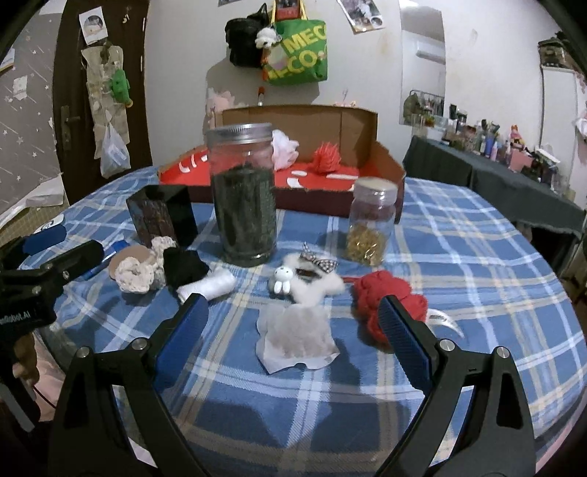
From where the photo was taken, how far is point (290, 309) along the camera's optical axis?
15.8 cm

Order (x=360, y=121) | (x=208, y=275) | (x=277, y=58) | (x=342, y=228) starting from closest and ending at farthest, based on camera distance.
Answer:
(x=208, y=275)
(x=342, y=228)
(x=360, y=121)
(x=277, y=58)

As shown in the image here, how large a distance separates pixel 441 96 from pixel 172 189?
1.490 m

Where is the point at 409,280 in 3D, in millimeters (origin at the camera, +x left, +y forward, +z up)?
(-109, 186, -43)

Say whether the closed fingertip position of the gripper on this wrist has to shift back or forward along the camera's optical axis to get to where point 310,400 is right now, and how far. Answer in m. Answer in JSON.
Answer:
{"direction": "back", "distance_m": 0.023}

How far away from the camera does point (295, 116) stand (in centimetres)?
45.9

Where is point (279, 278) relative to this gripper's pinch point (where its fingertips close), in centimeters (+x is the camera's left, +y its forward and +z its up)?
(1.1, 4.9, 0.1)

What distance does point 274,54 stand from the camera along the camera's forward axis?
87.4 cm

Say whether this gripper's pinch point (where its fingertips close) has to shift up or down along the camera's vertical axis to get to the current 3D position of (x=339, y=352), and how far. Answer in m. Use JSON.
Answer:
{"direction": "down", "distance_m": 0.042}

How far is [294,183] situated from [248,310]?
26.8 centimetres

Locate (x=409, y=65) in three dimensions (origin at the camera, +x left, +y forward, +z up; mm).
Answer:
(-680, 906, 972)

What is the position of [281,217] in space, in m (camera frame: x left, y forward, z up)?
(0.012, 0.281, 0.021)

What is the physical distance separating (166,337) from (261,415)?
0.249ft

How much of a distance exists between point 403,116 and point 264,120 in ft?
3.409

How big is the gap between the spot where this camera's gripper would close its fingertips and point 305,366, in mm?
48

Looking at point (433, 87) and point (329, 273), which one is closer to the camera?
point (329, 273)

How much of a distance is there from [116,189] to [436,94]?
158.0cm

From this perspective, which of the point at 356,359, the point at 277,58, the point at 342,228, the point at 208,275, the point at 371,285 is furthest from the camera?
the point at 277,58

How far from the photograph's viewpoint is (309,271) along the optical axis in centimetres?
19.0

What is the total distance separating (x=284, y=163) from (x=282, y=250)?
0.277 meters

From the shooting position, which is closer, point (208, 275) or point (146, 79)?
point (208, 275)

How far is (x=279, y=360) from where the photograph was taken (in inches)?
4.91

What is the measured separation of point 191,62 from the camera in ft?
3.501

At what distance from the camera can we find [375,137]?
42.6 centimetres

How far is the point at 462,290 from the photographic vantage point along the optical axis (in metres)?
0.169

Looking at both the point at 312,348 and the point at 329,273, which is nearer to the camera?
the point at 312,348

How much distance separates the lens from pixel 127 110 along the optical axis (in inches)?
42.67
